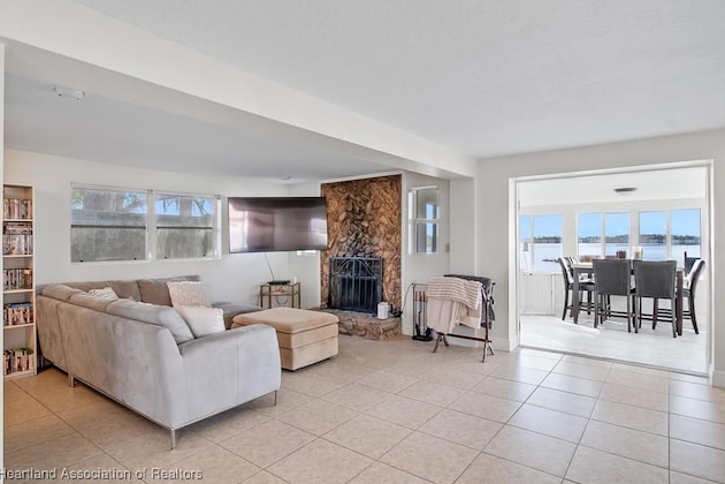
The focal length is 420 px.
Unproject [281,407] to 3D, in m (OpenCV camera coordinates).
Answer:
(-0.64, 1.30, 3.30)

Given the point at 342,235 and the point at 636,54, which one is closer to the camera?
the point at 636,54

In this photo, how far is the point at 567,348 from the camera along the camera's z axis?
4985 mm

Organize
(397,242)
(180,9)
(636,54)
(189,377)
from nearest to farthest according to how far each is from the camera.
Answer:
(180,9)
(636,54)
(189,377)
(397,242)

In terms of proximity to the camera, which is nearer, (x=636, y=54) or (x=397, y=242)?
(x=636, y=54)

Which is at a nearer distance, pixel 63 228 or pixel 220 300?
pixel 63 228

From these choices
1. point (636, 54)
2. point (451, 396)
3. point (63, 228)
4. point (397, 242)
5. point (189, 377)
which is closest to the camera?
point (636, 54)

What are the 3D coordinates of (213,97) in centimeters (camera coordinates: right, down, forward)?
(-81, -79, 229)

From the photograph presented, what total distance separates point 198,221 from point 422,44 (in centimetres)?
494

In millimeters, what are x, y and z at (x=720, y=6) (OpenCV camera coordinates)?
(1506, -989, 1771)

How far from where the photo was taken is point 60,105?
2.99 metres

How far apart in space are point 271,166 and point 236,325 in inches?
81.2

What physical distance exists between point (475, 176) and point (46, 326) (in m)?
4.80

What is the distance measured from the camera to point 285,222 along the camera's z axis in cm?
611

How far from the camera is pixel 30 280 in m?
4.18

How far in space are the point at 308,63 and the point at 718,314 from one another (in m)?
4.04

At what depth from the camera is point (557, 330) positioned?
598 centimetres

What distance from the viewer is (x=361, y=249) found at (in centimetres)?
625

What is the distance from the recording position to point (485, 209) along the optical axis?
5.08 m

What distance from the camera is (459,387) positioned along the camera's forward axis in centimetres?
371

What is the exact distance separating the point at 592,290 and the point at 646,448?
166 inches

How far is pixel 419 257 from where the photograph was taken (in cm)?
573

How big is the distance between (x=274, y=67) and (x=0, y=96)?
126cm
